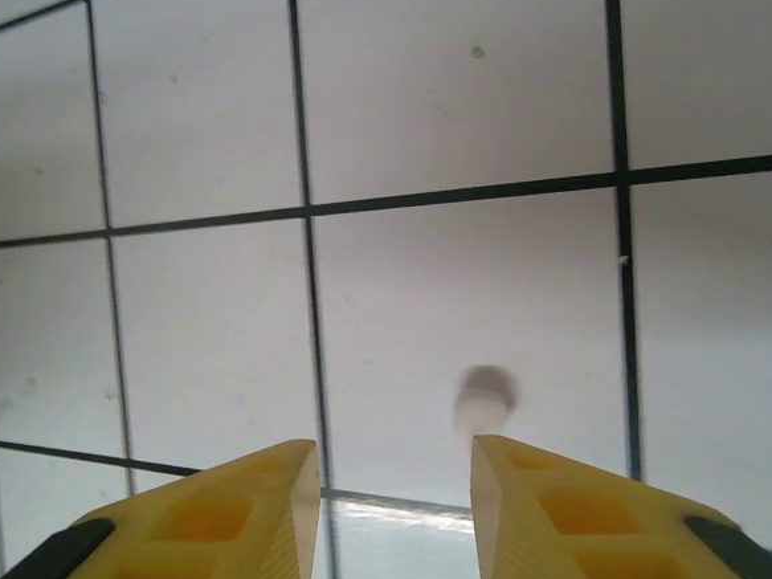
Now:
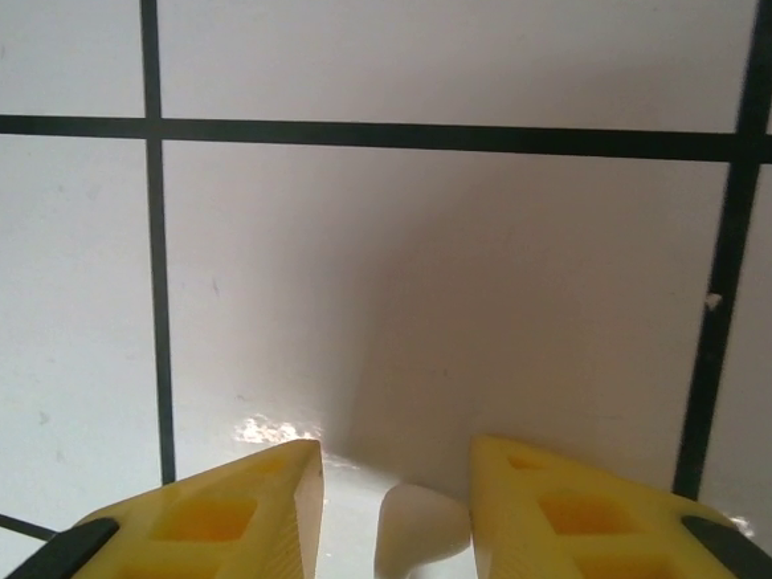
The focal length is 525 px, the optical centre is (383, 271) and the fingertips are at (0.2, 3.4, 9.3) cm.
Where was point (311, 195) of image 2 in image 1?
[400, 235]
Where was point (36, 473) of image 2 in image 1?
[236, 438]
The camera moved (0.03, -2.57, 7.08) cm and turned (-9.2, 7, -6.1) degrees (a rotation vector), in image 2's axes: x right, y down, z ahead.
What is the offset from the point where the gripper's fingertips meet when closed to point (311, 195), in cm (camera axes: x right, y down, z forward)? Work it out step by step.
Same point in image 1: (400, 235)
Lens distortion: small
With the camera's turn undone = (400, 235) rotated by (9.2, -7, 6.1) degrees = (344, 147)
Shift in y = 147 - 195 = -48 px
Pixels from centre = 147 - 271 = -124 px
Depth = (focal length * move down - pixels from centre * move ahead) / shift = (525 * (-2.57) - (-124) * 7.08) / (-48) = (-1349.25 - (-877.92)) / (-48) = -471.33 / (-48) = 9.8 cm
Right of the camera = (x - centre x) * depth / focal length = (311 - 383) * 9.8 / 525 = -1.3 cm
Down from the camera = (y - centre y) * depth / focal length = (195 - 271) * 9.8 / 525 = -1.4 cm
Offset = (right, down, depth) - fingertips = (-1.3, -1.4, 9.8) - (0.2, 3.4, 9.3) = (-1.5, -4.8, 0.5) cm
Would closing now pinch that exact spot? no
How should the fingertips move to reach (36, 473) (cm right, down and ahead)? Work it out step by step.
Same point in image 1: (236, 438)
Lens distortion: small
With the camera's turn undone = (236, 438) rotated by (9.2, -7, 6.1) degrees = (158, 334)
Shift in y = 334 - 473 = -139 px
Pixels from centre = 334 - 271 = 63 px
Depth = (focal length * move down - pixels from centre * move ahead) / shift = (525 * (-2.57) - 63 * 7.08) / (-139) = (-1349.25 - 446.04) / (-139) = -1795.29 / (-139) = 12.9 cm
Right of the camera: about -8.7 cm
Down from the camera: about 5.0 cm
Offset = (right, down, depth) - fingertips = (-8.7, 5.0, 12.9) - (0.2, 3.4, 9.3) = (-8.9, 1.6, 3.6) cm
Would closing now pinch that exact spot? no
